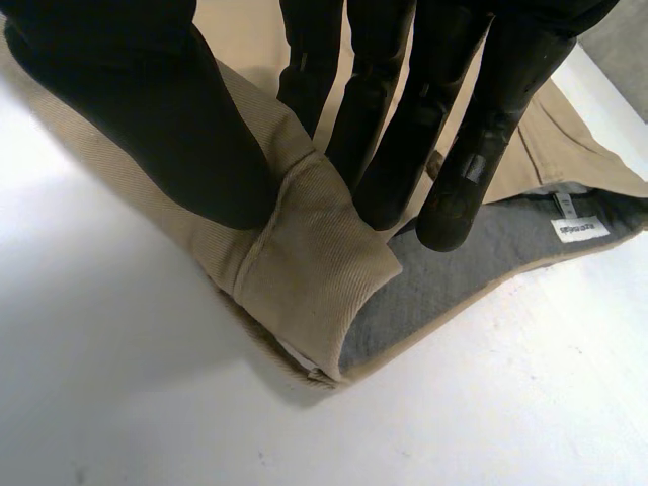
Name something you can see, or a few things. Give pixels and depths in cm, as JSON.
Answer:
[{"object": "small white label", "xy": [572, 229], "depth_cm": 27.1}]

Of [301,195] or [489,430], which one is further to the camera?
[489,430]

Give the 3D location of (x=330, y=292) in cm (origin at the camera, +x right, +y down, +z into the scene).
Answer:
(0.3, 1.5, 11.4)

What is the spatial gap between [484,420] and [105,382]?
5.48 inches

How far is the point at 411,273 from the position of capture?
176mm

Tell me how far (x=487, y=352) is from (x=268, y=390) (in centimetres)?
10.5

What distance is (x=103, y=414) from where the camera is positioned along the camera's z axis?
0.339ft

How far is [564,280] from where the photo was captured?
0.786 ft

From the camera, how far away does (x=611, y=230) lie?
0.296 metres

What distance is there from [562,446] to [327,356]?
131 mm

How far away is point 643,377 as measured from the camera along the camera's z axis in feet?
0.760

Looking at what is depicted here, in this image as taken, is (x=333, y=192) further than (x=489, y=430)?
No

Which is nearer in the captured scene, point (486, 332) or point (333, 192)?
point (333, 192)

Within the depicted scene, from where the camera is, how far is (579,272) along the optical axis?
254 millimetres

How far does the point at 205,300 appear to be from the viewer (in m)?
0.129

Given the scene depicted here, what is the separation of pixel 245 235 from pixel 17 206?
0.068m

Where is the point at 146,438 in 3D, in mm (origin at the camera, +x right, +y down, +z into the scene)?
(-46, 53, 105)

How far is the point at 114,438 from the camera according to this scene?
0.335 ft
